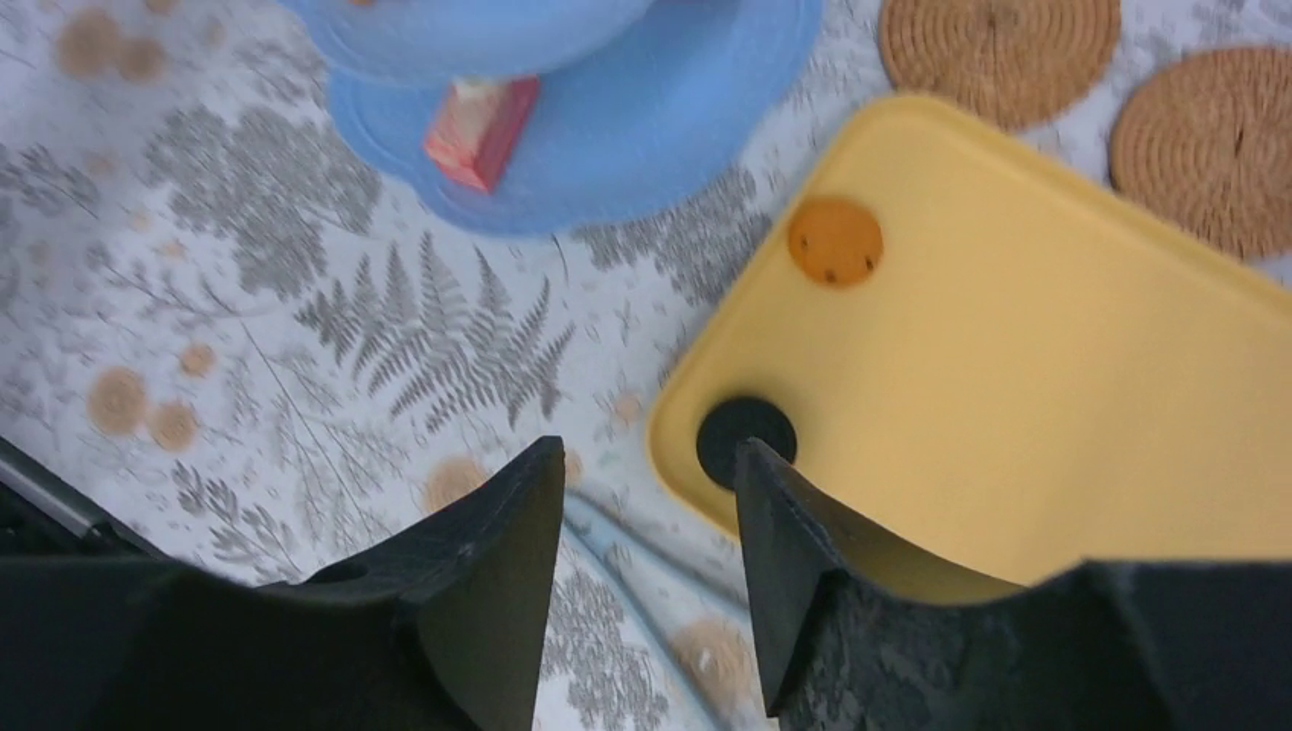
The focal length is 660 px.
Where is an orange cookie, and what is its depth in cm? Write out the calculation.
Pixel: (837, 239)
Endpoints: (788, 241), (881, 241)
Span in the image = 881 - 788 = 93 px
Actual span: about 4.3 cm
Distance = focal length * actual span / span in the image = 660 * 4.3 / 93 = 30.5 cm
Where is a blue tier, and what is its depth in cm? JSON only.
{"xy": [648, 113], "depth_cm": 33.2}
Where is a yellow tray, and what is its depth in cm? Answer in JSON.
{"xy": [1029, 392], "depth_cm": 29.4}
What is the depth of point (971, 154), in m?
0.307
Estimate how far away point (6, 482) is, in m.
0.375
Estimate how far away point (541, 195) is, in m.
0.331
